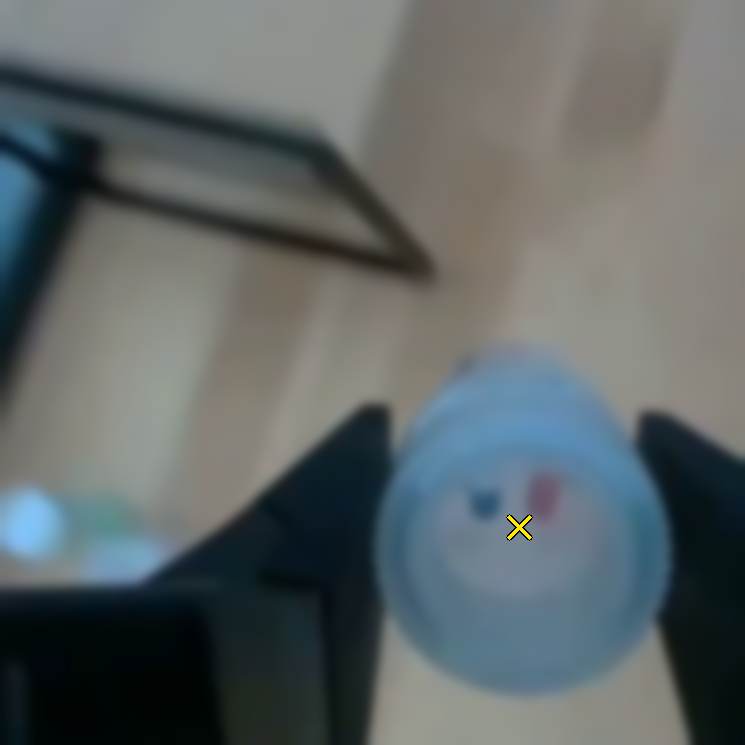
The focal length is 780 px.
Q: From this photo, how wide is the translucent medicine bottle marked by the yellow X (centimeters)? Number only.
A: 3.5
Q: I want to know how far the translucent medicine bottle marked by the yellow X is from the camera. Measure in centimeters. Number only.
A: 8.4
